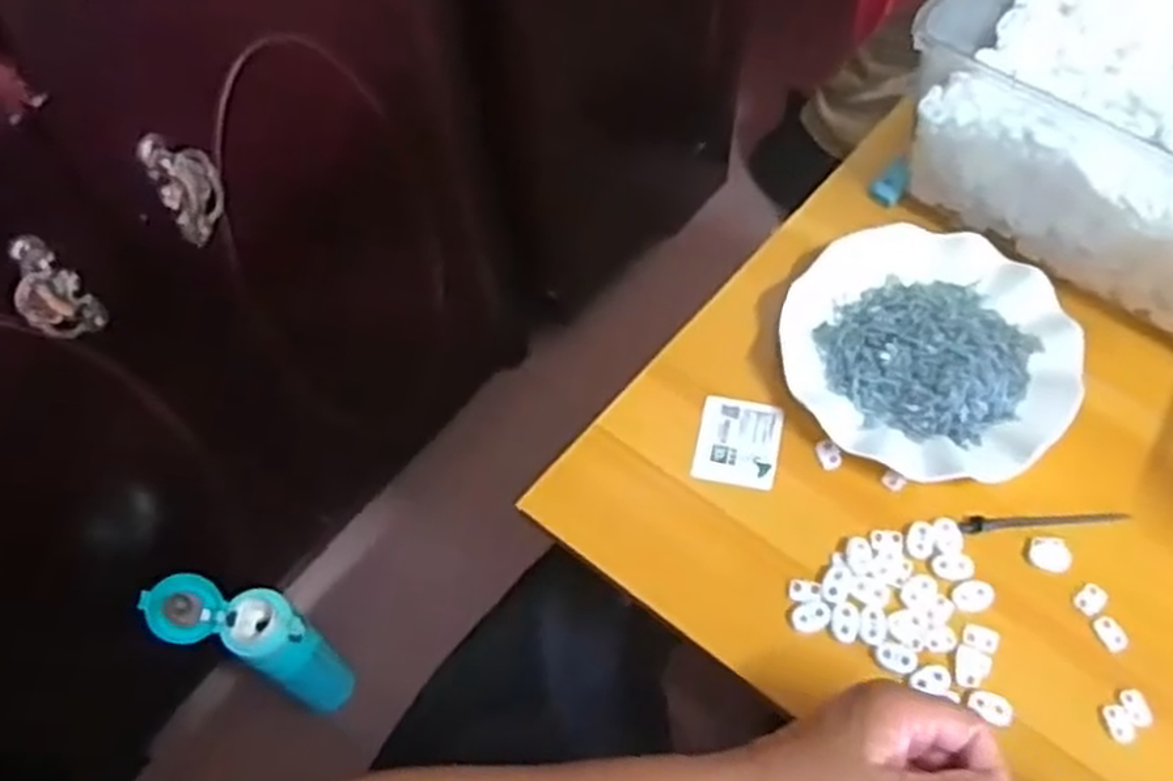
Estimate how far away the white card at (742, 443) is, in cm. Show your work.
Edges: (745, 401), (729, 487)
Actual span parallel to the image plane ≈ 5.5 cm
Apparent span = √((745 − 729)² + (487 − 401)²) = 87 px
Focal length ≈ 960 px
Distance = focal length × actual span ÷ apparent span = 960 × 5.5 ÷ 87 = 60.7 cm
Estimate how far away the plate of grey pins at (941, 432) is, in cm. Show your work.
Edges: (778, 354), (1083, 354)
Actual span parallel to the image plane ≈ 19.5 cm
Apparent span = 1083 − 778 = 305 px
Distance = focal length × actual span ÷ apparent span = 960 × 19.5 ÷ 305 = 61.4 cm
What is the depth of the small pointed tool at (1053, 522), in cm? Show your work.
Edges: (957, 524), (1126, 521)
Actual span parallel to the image plane ≈ 10.1 cm
Apparent span = √((1126 − 957)² + (524 − 521)²) = 169 px
Distance = focal length × actual span ÷ apparent span = 960 × 10.1 ÷ 169 = 57.4 cm
